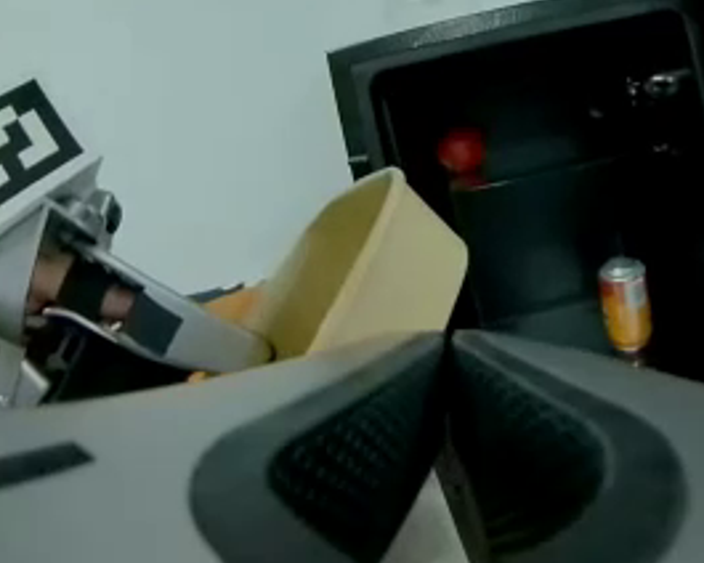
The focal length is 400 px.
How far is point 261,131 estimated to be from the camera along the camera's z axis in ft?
3.436

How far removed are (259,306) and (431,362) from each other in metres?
0.149

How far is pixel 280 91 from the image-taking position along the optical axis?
3.327 feet

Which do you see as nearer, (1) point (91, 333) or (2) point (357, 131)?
(1) point (91, 333)

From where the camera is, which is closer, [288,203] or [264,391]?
[264,391]

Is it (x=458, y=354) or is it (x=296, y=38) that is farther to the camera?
(x=296, y=38)

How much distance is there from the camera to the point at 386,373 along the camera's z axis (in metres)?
0.097

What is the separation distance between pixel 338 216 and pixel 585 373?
175 mm

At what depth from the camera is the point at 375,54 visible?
32.7 cm

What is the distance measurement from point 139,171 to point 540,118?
41.26 inches

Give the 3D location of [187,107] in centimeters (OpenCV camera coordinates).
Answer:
(-47.2, -44.2, 102.6)

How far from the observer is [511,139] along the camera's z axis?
55.9 centimetres

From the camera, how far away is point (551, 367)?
0.283ft

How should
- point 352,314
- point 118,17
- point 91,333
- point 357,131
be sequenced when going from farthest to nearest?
point 118,17 → point 357,131 → point 91,333 → point 352,314

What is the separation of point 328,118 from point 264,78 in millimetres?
209

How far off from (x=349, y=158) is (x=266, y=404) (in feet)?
1.060

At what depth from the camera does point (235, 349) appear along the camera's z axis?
8.29 inches

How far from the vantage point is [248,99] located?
1.020 meters

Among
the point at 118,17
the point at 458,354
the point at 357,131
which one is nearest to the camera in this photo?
the point at 458,354

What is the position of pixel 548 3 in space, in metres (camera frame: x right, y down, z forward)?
(0.168, -0.235, 0.261)

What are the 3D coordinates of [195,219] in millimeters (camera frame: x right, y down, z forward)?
(-438, -154, 1123)

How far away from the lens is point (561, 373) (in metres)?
0.083

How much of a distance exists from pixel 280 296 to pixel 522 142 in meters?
0.488
